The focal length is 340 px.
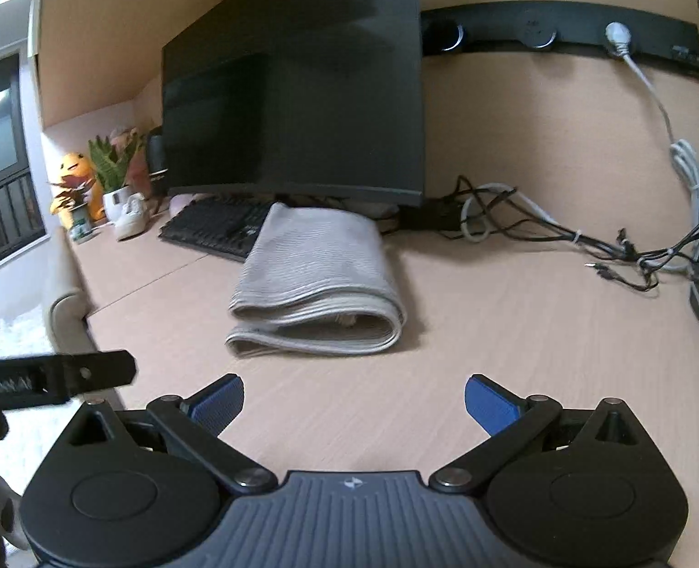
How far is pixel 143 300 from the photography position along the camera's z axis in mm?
434

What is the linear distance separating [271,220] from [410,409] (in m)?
0.264

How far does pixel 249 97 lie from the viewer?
1.548 ft

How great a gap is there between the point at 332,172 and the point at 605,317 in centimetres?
36.8

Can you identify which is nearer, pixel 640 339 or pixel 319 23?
pixel 640 339

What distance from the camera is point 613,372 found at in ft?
0.742

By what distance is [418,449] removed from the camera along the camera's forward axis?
20.5cm

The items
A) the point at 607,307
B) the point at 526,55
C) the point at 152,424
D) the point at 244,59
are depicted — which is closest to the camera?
the point at 152,424

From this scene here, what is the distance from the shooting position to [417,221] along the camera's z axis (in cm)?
53.6

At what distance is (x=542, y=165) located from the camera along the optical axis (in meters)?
0.434

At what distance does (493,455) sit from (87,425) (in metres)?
0.098

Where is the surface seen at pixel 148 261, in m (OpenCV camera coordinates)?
(-0.377, -0.044, 0.573)

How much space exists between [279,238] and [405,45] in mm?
254

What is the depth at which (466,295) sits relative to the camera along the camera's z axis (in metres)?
0.361

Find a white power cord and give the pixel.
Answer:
(660,106)

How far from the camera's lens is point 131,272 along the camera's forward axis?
1.783 ft

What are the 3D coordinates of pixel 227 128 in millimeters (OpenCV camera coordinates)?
(-210, -269, 529)

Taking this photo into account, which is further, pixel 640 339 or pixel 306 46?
pixel 306 46
